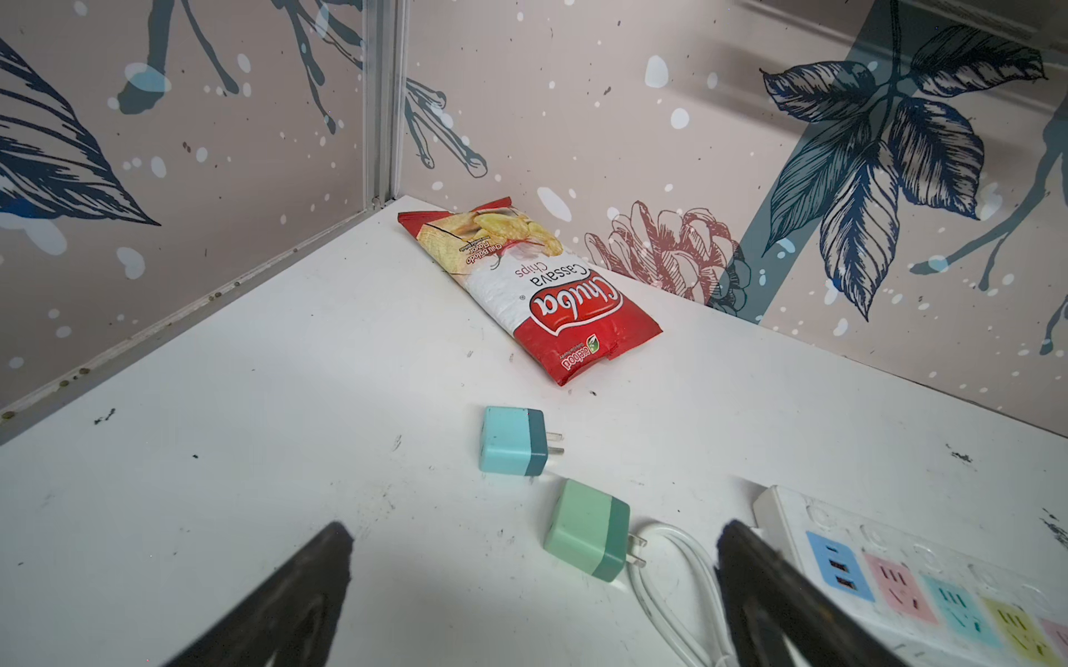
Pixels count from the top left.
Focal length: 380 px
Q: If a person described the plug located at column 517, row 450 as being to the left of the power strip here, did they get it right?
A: yes
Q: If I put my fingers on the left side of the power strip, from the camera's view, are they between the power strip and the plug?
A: yes
